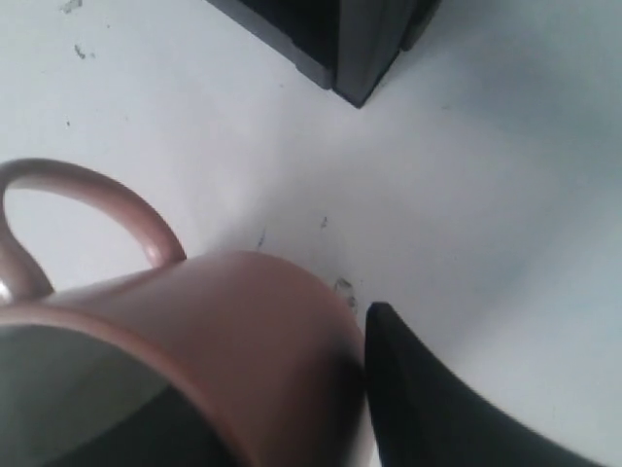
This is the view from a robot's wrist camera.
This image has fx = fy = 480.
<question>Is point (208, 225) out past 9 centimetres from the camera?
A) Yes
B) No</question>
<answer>A</answer>
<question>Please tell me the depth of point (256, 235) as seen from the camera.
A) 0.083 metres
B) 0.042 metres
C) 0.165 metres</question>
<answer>C</answer>
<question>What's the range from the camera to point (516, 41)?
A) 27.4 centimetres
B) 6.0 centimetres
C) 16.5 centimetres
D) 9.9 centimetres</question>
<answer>C</answer>
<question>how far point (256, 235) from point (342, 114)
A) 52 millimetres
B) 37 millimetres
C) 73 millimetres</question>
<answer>A</answer>
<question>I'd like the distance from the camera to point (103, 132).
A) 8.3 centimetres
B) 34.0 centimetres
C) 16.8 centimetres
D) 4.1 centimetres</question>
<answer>C</answer>
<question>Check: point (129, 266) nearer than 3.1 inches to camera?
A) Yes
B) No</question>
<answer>B</answer>
